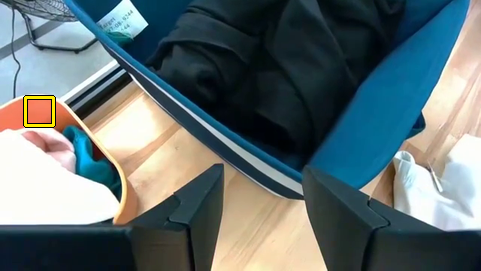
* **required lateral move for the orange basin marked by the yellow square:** left
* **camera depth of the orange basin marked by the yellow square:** 22.6 centimetres
